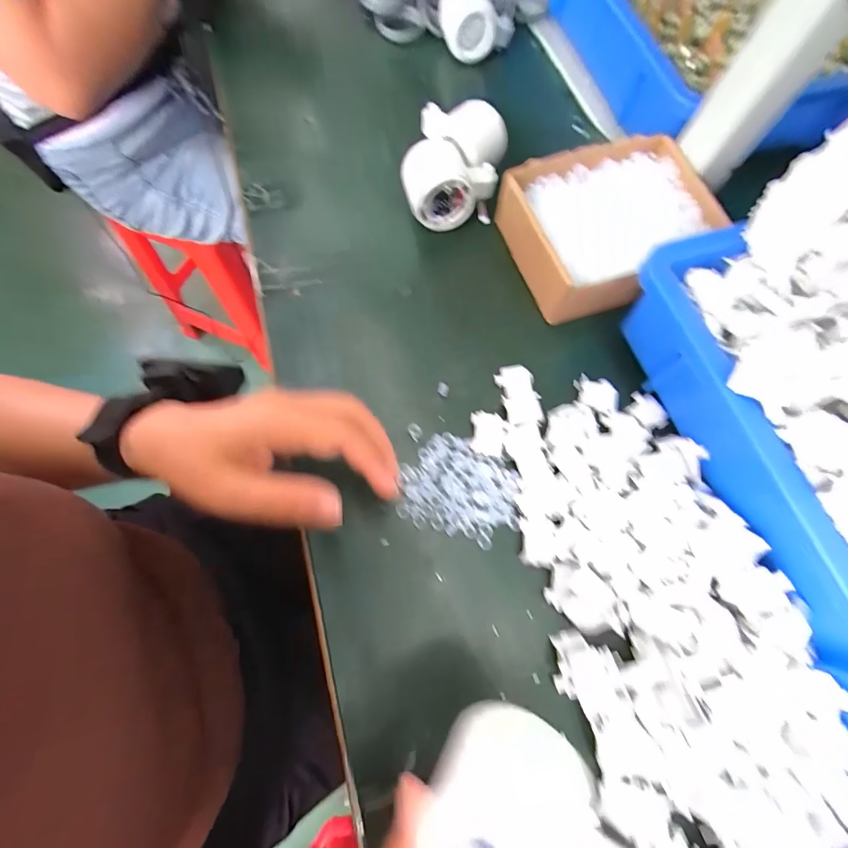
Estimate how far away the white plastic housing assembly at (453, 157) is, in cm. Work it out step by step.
Endpoints: (434, 103), (434, 231)
Physical size ~ 12.9 cm
Size in the image = 231 - 103 = 128 px
Focal length ~ 390 px
Distance = focal length * physical size / size in the image = 390 * 12.9 / 128 = 39.3 cm
